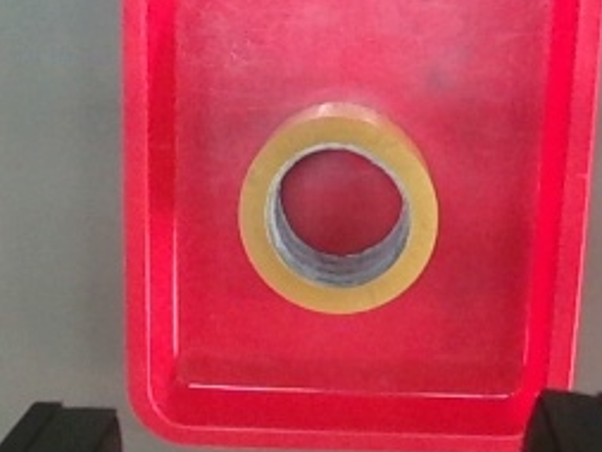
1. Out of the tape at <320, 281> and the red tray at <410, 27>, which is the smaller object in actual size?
tape
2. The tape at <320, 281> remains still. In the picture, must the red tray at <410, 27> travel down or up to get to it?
down
